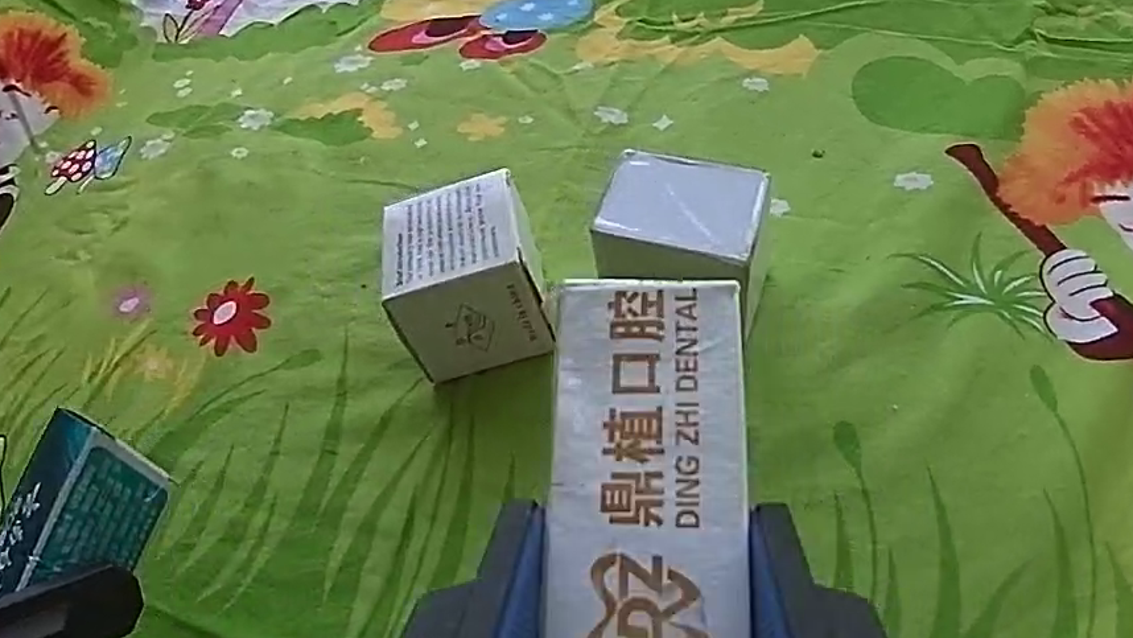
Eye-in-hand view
Query: Does the white printed cube box at (454, 267) measure less than 9.8 cm from side to side? Return a boolean.
Result: true
Query: How far back from the lens is the white printed cube box at (454, 267)? Answer in a sentence.
Result: The white printed cube box at (454, 267) lies at roughly 21.1 cm from the camera.
